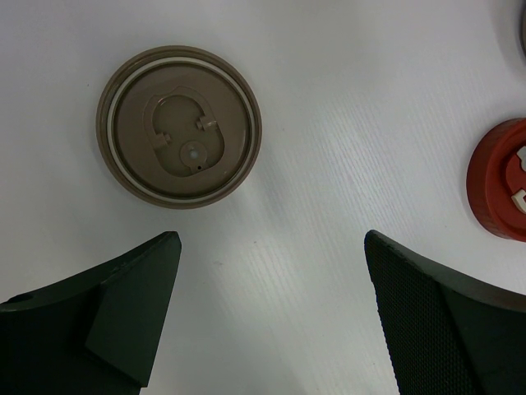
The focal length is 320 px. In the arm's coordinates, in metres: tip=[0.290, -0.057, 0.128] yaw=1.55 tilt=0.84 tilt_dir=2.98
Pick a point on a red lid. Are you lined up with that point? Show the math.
Red lid: at (496, 183)
Spot straight below the gripper: (248, 216)
Offset right in the picture ~ 0.219 m
Offset up in the picture ~ 0.027 m
Picture right, in the arm's axes = (cos(yaw), sin(yaw)) = (cos(1.55), sin(1.55)) = (0.021, 1.000)
Picture up, in the arm's axes = (-sin(yaw), cos(yaw)) = (-1.000, 0.021)
Move = offset right * picture right + offset up * picture up = 0.219 * (0.021, 1.000) + 0.027 * (-1.000, 0.021) = (-0.022, 0.220) m
Target = tip + move = (0.290, -0.057) + (-0.022, 0.220) = (0.268, 0.163) m
Distance to move = sqrt((-0.022)**2 + 0.220**2) = 0.221 m
Lined up (within 0.02 m)? 0.221 >= 0.02, so no
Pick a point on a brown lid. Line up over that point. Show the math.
Brown lid: at (179, 118)
Spot straight below the gripper: (248, 216)
Offset right in the picture ~ -0.053 m
Offset up in the picture ~ 0.075 m
Picture right, in the arm's axes = (cos(yaw), sin(yaw)) = (cos(1.55), sin(1.55)) = (0.021, 1.000)
Picture up, in the arm's axes = (-sin(yaw), cos(yaw)) = (-1.000, 0.021)
Move = offset right * picture right + offset up * picture up = -0.053 * (0.021, 1.000) + 0.075 * (-1.000, 0.021) = (-0.076, -0.051) m
Target = tip + move = (0.290, -0.057) + (-0.076, -0.051) = (0.214, -0.108) m
Distance to move = sqrt((-0.076)**2 + (-0.051)**2) = 0.092 m
Lined up already (within 0.02 m)? 0.092 >= 0.02, so no
